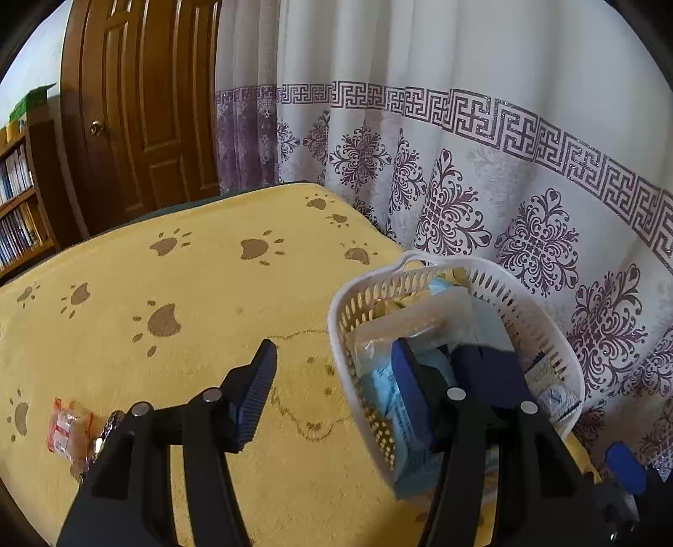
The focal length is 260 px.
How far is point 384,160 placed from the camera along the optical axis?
0.456m

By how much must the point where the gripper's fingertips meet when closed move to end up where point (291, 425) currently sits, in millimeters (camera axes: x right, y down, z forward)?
(-30, 70, 30)

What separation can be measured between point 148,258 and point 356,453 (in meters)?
0.323

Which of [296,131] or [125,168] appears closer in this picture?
[296,131]

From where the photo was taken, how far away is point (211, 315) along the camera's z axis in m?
0.226

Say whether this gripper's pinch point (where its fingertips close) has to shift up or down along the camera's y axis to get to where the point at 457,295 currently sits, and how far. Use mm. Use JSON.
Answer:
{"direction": "up", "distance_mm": 24}

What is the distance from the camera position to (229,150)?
790 millimetres

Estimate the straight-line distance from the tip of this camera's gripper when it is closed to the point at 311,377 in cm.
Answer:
7.7

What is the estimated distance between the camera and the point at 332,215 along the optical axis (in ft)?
1.232

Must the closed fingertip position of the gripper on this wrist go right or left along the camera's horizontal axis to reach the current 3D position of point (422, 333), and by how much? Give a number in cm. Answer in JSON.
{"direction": "right", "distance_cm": 4.6}

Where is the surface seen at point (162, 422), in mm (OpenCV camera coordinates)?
(-58, 49, 63)

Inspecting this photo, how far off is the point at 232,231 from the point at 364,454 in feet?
0.998

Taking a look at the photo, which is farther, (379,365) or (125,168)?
(125,168)

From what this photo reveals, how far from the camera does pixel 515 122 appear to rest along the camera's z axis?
15.8 centimetres

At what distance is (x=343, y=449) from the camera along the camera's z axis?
150 millimetres

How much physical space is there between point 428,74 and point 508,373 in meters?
0.349

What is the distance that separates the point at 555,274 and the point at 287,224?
35.9cm

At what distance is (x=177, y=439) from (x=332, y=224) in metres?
0.326

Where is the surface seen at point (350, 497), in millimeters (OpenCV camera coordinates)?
(10, 144, 123)

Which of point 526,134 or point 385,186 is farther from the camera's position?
point 385,186

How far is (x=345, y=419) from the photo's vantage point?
168 mm

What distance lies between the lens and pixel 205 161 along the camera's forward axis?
1.015 metres

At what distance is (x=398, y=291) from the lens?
0.182 m

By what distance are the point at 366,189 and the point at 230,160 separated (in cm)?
59.7

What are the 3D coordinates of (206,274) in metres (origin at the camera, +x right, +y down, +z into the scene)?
(-0.144, -0.004, 0.266)

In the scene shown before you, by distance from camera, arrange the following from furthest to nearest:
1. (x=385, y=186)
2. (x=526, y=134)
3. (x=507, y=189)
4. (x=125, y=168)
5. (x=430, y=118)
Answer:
1. (x=125, y=168)
2. (x=385, y=186)
3. (x=430, y=118)
4. (x=507, y=189)
5. (x=526, y=134)

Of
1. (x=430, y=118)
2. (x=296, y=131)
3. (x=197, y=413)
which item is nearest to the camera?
(x=197, y=413)
